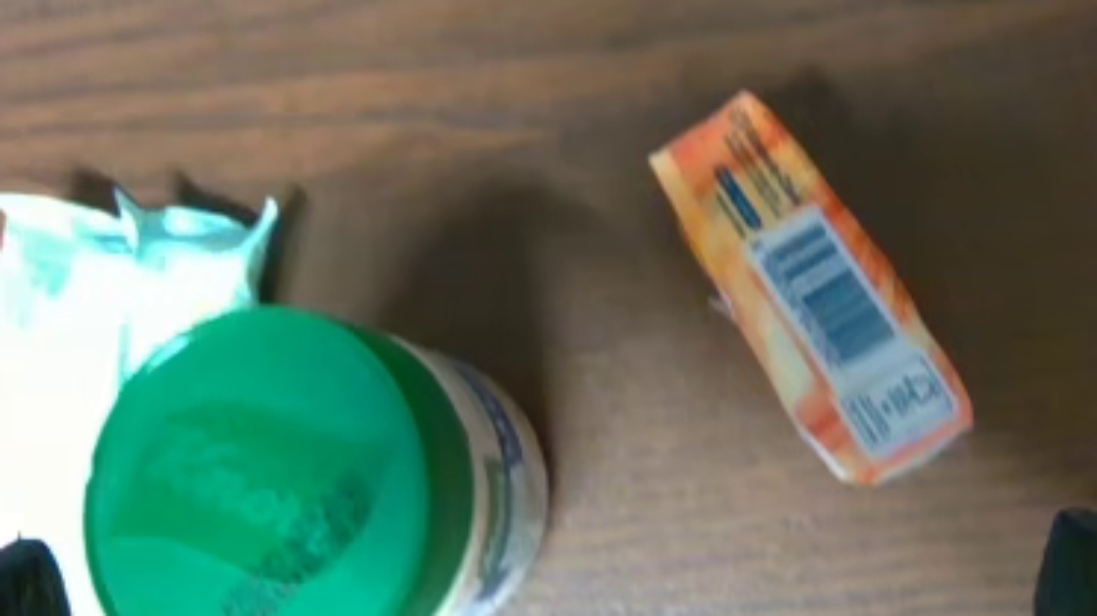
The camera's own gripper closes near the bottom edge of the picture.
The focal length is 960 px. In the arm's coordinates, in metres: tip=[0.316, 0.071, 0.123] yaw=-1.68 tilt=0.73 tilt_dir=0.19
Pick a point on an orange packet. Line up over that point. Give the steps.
Orange packet: at (859, 372)
Going straight down, the gripper lands at: (684, 561)
Gap right in the image ≈ 0.037 m
Gap up in the image ≈ 0.034 m
Image right, in the arm's axes = (cos(yaw), sin(yaw)) = (cos(-1.68), sin(-1.68)) = (-0.109, -0.994)
Image up, in the arm's axes = (-sin(yaw), cos(yaw)) = (0.994, -0.109)
Move = gap right · image right + gap up · image up = 0.037 · (-0.109, -0.994) + 0.034 · (0.994, -0.109) = (0.030, -0.040) m
Goal = tip + move = (0.316, 0.071) + (0.030, -0.040) = (0.346, 0.031) m
Distance to move = √(0.030² + (-0.040)²) = 0.050 m
Already lined up (within 0.02 m)? 0.050 ≥ 0.02, so no
